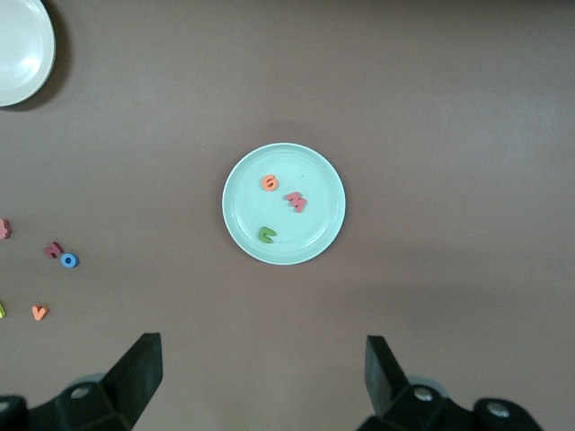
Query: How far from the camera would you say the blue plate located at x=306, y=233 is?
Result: Approximately 59.0 centimetres.
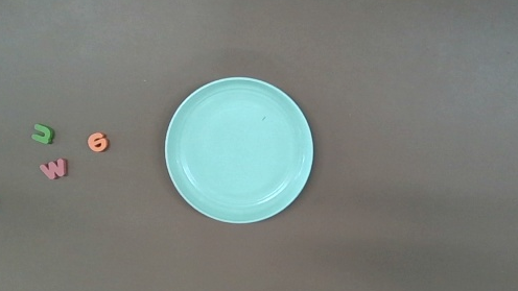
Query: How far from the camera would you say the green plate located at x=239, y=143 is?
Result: Approximately 56.1 centimetres.
